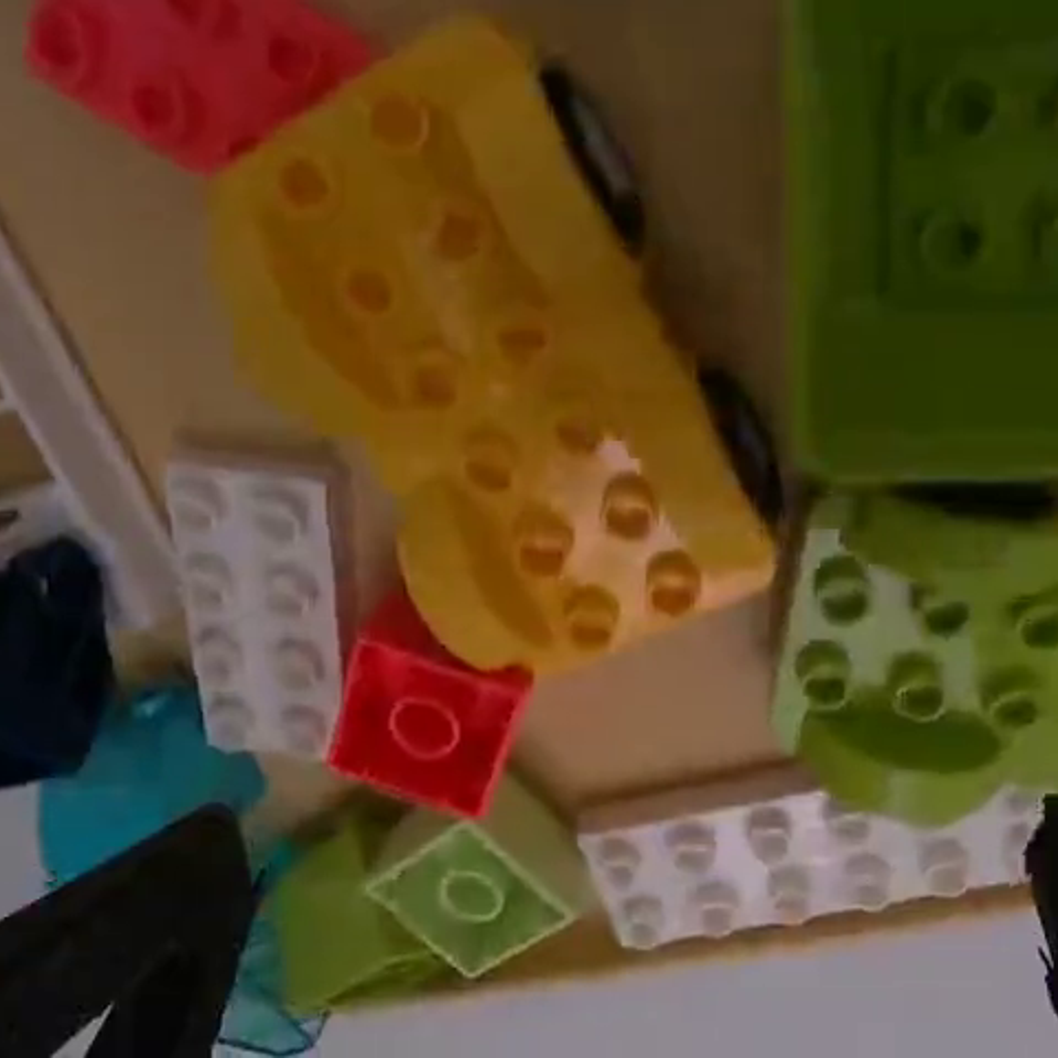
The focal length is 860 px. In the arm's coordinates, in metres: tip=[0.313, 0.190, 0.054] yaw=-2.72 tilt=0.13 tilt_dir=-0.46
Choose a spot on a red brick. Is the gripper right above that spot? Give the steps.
Red brick: pixel (426, 724)
Where the gripper would land: (671, 627)
Error right in the picture ≈ -0.046 m
Error up in the picture ≈ -0.023 m
Picture right, in the arm's axes = (cos(yaw), sin(yaw)) = (cos(-2.72), sin(-2.72)) = (-0.912, -0.409)
Picture up, in the arm's axes = (-sin(yaw), cos(yaw)) = (0.409, -0.912)
Move = error right * picture right + error up * picture up = -0.046 * (-0.912, -0.409) + (-0.023) * (0.409, -0.912) = (0.033, 0.040) m
Goal = tip + move = (0.313, 0.190) + (0.033, 0.040) = (0.346, 0.230) m
Length of the move = sqrt(0.033^2 + 0.040^2) = 0.052 m
Lined up (within 0.02 m)? 0.052 >= 0.02, so no
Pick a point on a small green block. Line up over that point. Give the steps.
Small green block: pixel (472, 893)
Where the gripper would land: (671, 627)
Error right in the picture ≈ -0.040 m
Error up in the picture ≈ -0.064 m
Picture right, in the arm's axes = (cos(yaw), sin(yaw)) = (cos(-2.72), sin(-2.72)) = (-0.912, -0.409)
Picture up, in the arm's axes = (-sin(yaw), cos(yaw)) = (0.409, -0.912)
Move = error right * picture right + error up * picture up = -0.040 * (-0.912, -0.409) + (-0.064) * (0.409, -0.912) = (0.010, 0.075) m
Goal = tip + move = (0.313, 0.190) + (0.010, 0.075) = (0.323, 0.265) m
Length of the move = sqrt(0.010^2 + 0.075^2) = 0.076 m
Already lined up (within 0.02 m)? 0.076 >= 0.02, so no
